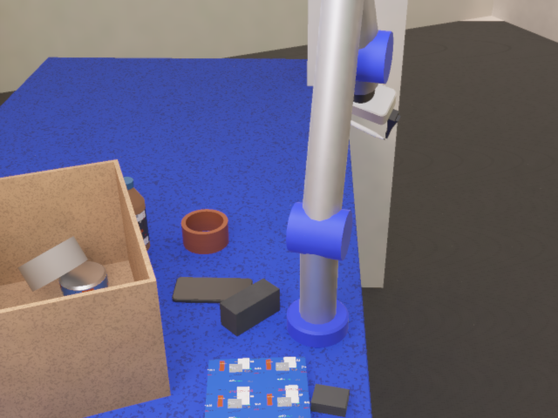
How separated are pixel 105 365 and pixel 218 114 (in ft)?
3.56

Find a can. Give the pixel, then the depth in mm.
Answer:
(84, 279), 1260 mm

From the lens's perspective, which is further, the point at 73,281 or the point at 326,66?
the point at 73,281

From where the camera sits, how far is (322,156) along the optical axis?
103.2 cm

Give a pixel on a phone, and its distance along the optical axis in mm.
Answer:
[207,289], 1278 mm

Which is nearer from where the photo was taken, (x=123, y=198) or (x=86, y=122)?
(x=123, y=198)

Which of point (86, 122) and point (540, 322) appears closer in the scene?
point (86, 122)

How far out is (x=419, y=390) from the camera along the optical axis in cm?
211.3

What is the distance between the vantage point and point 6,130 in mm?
1890

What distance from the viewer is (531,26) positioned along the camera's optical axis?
5045 mm

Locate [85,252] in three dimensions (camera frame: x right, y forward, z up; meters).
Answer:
(-0.366, 1.328, -0.083)

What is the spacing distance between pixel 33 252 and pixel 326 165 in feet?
1.97

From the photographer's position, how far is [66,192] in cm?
125.4

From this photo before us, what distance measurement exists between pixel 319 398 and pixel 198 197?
66.8 cm

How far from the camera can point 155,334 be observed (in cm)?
100.2

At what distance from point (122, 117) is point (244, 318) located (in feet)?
3.19

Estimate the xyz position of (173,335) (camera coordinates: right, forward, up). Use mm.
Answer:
(-179, 1186, -215)

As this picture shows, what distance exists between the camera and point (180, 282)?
129.7cm

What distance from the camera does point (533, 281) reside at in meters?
2.56
